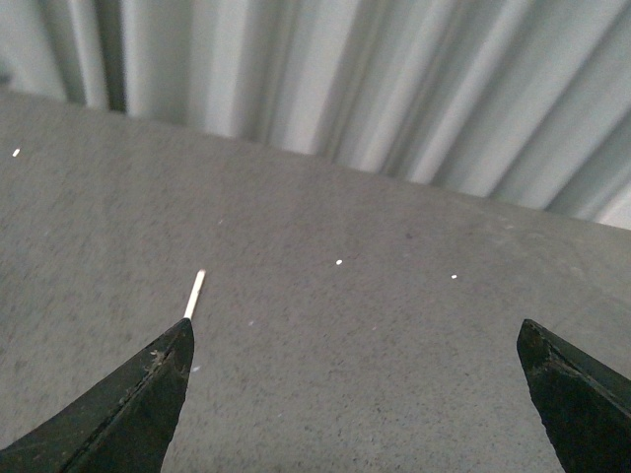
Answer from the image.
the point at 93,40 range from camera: 52.3 cm
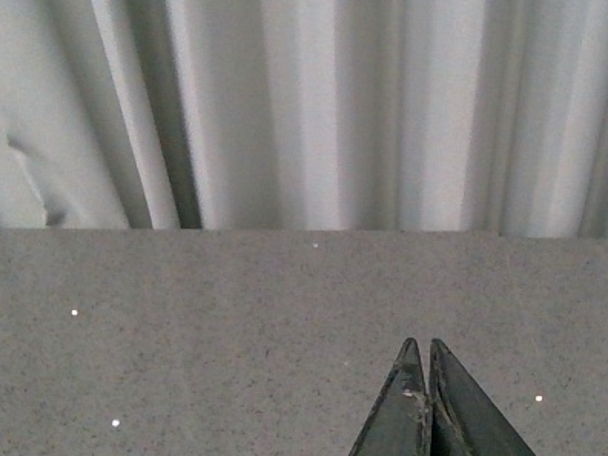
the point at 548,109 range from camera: 60.1 cm
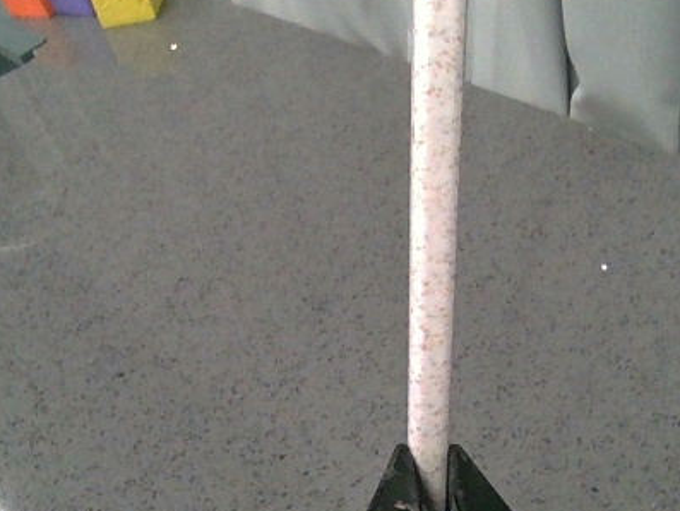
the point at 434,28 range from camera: 7.5 cm
